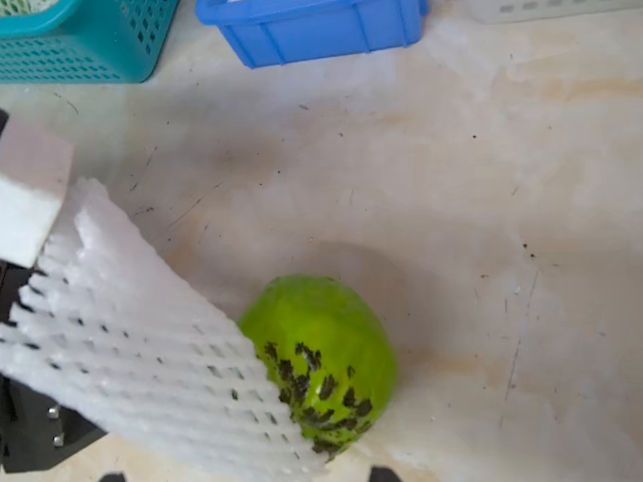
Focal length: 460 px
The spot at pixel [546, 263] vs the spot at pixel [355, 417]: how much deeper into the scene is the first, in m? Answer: Just about 0.047 metres.
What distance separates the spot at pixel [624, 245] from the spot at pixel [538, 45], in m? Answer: Best guess: 0.111 metres.
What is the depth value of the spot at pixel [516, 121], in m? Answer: Estimated at 0.267 metres.
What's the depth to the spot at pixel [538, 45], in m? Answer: It's 0.277 metres away.
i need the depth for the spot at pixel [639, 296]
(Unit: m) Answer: 0.227 metres or so.
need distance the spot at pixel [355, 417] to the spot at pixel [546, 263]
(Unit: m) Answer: Straight line: 0.116 metres.
